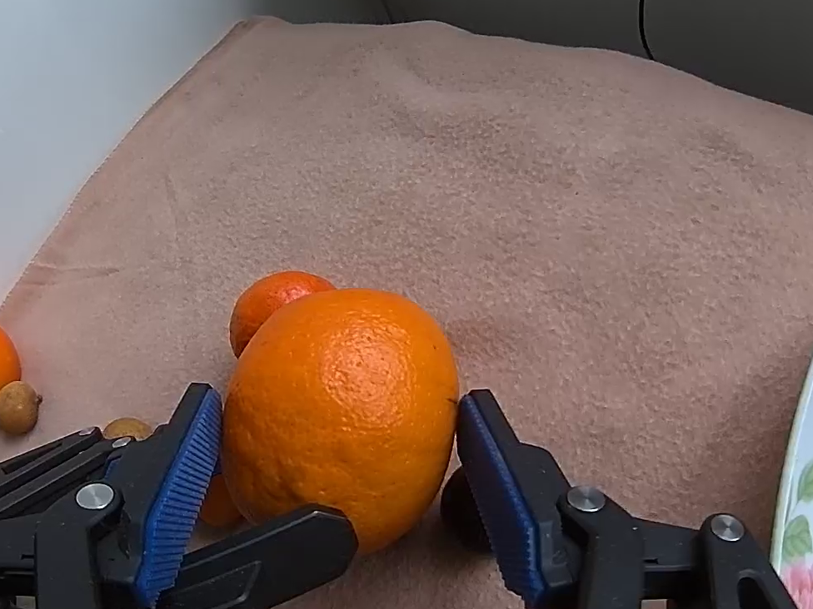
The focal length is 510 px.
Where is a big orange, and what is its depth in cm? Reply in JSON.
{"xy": [342, 416], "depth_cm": 9.9}
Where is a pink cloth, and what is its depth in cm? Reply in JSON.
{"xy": [541, 208], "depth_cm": 16.9}
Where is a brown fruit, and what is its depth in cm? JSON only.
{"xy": [14, 405], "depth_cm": 22.7}
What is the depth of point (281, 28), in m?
0.33
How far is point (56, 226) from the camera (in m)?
0.32
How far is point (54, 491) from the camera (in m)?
0.13
